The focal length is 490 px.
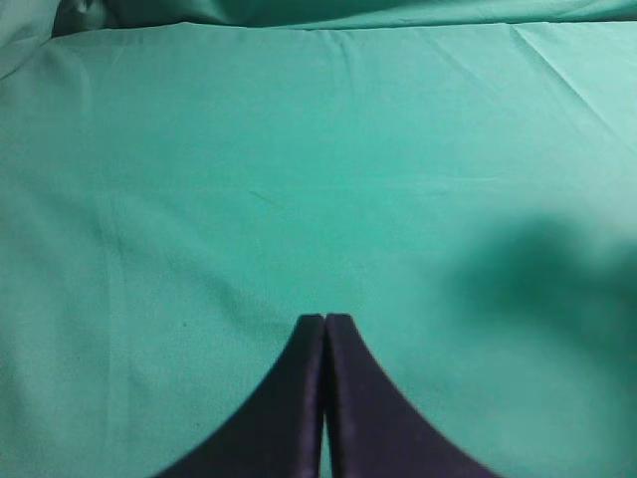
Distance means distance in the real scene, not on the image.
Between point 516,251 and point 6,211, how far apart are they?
351 mm

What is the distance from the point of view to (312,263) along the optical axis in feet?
1.036

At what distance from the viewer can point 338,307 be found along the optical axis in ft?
0.960

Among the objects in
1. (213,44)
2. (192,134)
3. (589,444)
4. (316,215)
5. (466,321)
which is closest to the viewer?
(589,444)

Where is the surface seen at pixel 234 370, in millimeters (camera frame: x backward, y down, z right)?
(-266, 80, -46)

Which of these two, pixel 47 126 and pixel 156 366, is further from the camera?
pixel 47 126

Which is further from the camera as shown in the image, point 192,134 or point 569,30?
point 569,30

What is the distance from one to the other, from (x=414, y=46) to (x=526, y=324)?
34.5 cm

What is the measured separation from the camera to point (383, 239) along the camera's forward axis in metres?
0.330

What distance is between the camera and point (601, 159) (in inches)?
15.52

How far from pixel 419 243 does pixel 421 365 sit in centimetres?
8.9

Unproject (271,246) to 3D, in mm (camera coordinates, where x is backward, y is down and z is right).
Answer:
(-325, 16, -32)

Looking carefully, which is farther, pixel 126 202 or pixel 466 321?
pixel 126 202

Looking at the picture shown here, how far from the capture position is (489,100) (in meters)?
0.454

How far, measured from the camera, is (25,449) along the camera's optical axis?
24.3cm

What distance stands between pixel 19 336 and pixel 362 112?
309 millimetres

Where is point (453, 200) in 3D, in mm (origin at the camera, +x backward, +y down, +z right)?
(-357, -16, 98)

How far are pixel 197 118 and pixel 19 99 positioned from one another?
16.6cm

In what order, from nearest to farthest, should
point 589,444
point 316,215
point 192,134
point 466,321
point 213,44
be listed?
1. point 589,444
2. point 466,321
3. point 316,215
4. point 192,134
5. point 213,44

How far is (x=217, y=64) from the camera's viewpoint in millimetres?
498

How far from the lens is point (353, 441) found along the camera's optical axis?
2.70 inches

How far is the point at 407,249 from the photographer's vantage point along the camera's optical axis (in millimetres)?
324

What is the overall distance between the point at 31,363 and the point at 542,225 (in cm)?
32.9
